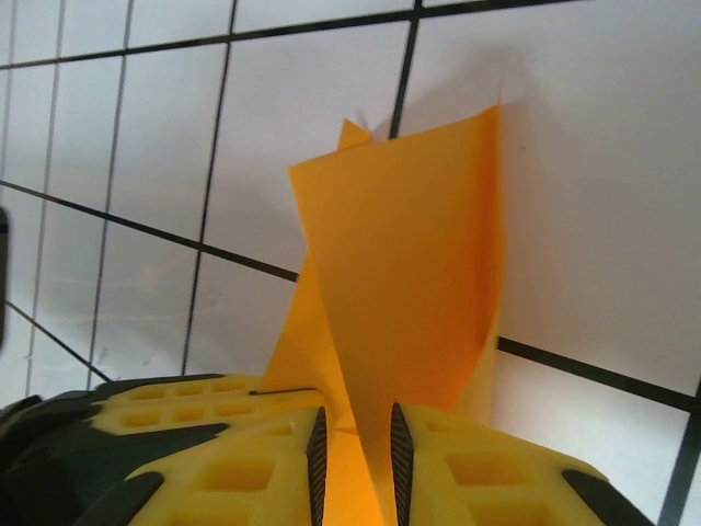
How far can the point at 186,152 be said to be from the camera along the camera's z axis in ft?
0.728

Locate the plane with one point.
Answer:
[404,296]

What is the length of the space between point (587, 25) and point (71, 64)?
331 mm

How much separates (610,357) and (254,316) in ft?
0.447

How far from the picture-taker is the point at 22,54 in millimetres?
358

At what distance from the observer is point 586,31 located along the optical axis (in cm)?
11.6

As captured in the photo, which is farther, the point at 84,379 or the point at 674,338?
the point at 84,379

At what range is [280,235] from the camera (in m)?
0.183

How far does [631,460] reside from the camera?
4.34 inches

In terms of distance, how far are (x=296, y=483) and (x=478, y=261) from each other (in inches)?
3.55

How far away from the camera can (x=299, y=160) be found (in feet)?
0.578

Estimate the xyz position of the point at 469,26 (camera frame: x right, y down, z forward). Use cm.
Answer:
(3.7, -7.6, 13.5)

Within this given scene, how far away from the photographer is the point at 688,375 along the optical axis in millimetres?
104

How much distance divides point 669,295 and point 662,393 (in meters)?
0.025

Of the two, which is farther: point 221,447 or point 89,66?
point 89,66

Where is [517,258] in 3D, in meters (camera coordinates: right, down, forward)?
(0.049, -0.003, 0.127)

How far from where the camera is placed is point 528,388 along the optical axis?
0.125 meters

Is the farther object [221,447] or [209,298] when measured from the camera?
[209,298]
